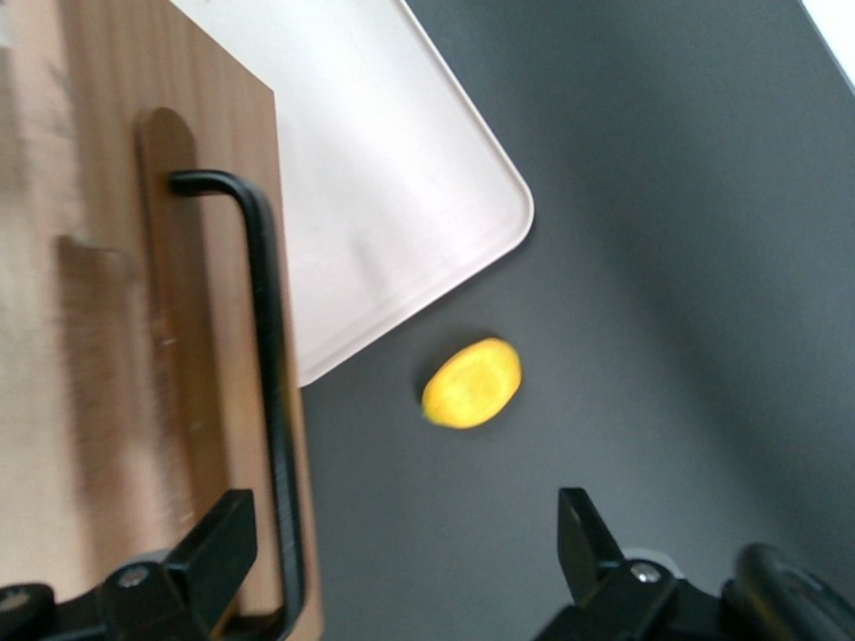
(1) To have a horizontal scan of the image reach the handle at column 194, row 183 before the lemon, should it begin at the right or left edge? Format: JSON
Solution: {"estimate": "left"}
(2) If you crop this photo a little at a time from the bottom edge, which of the lemon or the handle gets cut off first? Format: JSON
Solution: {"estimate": "the lemon"}
(3) If the gripper ignored the item closer to the image's bottom edge, which of the handle or the lemon would it pick? Format: JSON
Solution: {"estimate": "the handle"}
(4) To increase the gap between the lemon and the handle by moving only the lemon, do I sweep it left or right in the image? Format: JSON
Solution: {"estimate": "right"}
(5) Would a camera move just long enough to touch the lemon be too short to touch the handle? Format: JSON
Solution: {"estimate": "no"}
